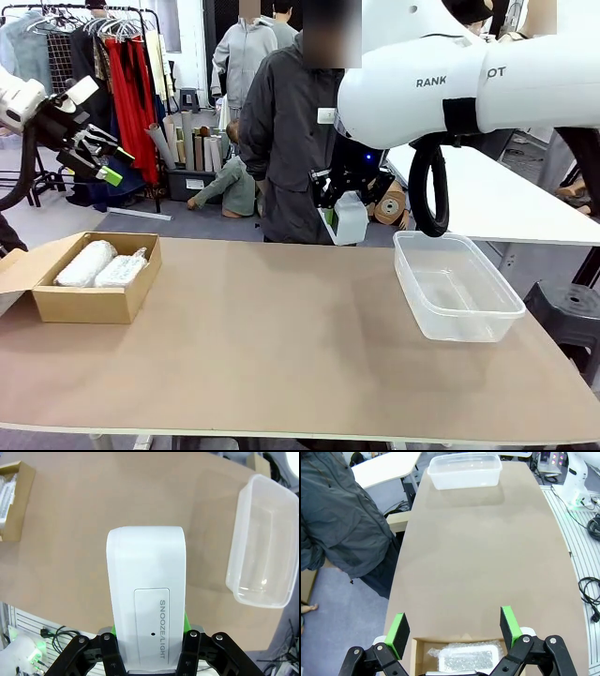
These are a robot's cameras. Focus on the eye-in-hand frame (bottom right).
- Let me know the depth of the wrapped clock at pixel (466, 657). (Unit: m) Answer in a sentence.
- The depth is 0.333 m.
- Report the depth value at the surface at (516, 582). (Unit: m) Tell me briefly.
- Estimated at 0.468 m.
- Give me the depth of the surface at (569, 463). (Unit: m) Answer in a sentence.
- The camera is 0.595 m from the surface at (569, 463).
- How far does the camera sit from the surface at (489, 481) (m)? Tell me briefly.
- Depth: 0.671 m.
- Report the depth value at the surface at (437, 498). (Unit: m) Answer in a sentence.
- That's 0.712 m.
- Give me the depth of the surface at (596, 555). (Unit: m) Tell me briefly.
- Maybe 0.595 m.
